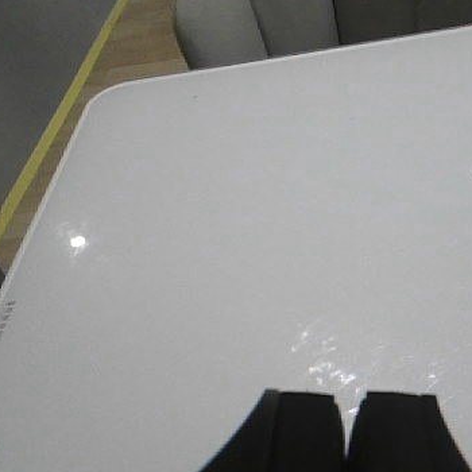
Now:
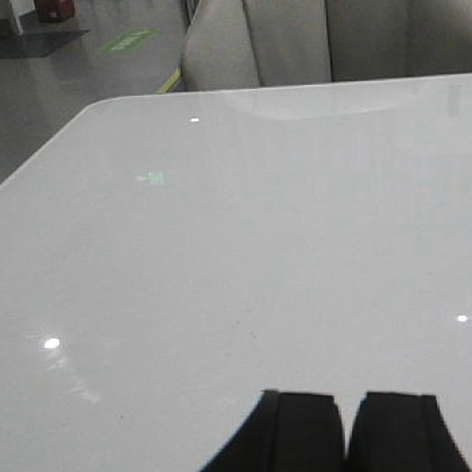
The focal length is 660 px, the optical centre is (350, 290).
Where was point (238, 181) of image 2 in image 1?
[262, 214]
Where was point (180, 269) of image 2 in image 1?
[225, 347]
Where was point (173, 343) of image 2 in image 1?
hidden
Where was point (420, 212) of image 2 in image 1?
[448, 255]
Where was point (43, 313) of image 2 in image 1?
[109, 413]
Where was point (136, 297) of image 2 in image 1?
[191, 388]
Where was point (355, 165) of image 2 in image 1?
[377, 184]
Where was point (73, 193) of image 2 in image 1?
[103, 240]
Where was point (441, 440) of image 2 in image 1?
on the gripper
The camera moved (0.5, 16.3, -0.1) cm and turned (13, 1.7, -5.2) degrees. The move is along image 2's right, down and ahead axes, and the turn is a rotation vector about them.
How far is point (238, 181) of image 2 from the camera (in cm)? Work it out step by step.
Match in image 1: (262, 214)
Lens distortion: small
With the camera's turn undone = (262, 214) rotated by (-13, -1.7, 5.2) degrees = (243, 356)
Parallax in y = 356 - 181 = 175 px
Pixels from centre = 356 - 290 = 66 px
Depth = (focal length × move down - pixels from centre × move ahead) / parallax = (660 × 16.3 - 66 × (-0.1)) / 175 = (10758 - (-6.6)) / 175 = 10764.6 / 175 = 61.5 cm
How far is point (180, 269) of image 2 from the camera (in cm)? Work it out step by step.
Match in image 1: (225, 347)
Lens distortion: small
With the camera's turn undone = (225, 347) rotated by (-13, -1.7, 5.2) degrees = (186, 491)
Parallax in y = 491 - 269 = 222 px
Pixels from centre = 491 - 290 = 201 px
Depth = (focal length × move down - pixels from centre × move ahead) / parallax = (660 × 16.3 - 201 × (-0.1)) / 222 = (10758 - (-20.1)) / 222 = 10778.1 / 222 = 48.6 cm
